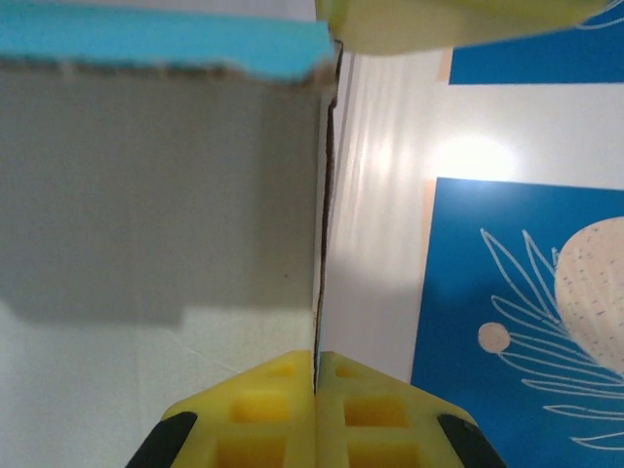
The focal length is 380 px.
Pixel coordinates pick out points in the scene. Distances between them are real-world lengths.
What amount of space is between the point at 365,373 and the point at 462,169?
1.497 feet

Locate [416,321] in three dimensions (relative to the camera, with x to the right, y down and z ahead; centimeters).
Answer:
(13.6, 11.1, 48.7)

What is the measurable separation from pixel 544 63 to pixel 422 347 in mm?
381

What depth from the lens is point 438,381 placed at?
0.472 metres

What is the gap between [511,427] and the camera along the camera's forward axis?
0.442 m

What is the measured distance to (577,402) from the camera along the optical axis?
423 mm

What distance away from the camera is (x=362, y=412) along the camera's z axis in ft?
0.247

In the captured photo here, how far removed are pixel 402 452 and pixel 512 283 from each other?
455mm

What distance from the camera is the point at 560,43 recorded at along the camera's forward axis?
0.462m

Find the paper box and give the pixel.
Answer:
(156, 185)

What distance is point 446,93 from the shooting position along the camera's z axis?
1.643 ft

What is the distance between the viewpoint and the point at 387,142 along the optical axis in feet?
1.703

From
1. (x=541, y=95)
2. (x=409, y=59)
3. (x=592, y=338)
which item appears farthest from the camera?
(x=409, y=59)

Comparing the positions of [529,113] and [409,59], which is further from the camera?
[409,59]

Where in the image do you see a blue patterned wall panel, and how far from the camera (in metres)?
(526, 292), 0.449 metres

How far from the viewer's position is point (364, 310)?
50.9cm

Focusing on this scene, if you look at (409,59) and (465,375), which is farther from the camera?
(409,59)

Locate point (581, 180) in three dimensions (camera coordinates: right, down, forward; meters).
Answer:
(0.316, -0.062, 0.441)

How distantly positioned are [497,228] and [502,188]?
5.0 centimetres
